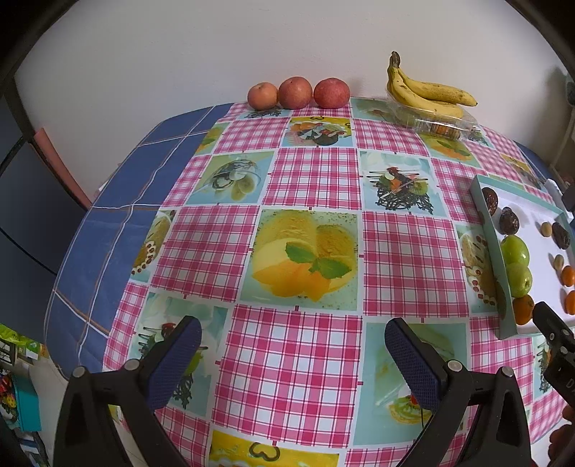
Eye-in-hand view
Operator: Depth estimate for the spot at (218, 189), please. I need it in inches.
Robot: Around 11.3 inches.
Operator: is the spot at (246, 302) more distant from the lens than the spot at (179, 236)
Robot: no
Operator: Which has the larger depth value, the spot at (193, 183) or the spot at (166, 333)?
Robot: Farther: the spot at (193, 183)
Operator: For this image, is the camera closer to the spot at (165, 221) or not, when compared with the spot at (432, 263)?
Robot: no
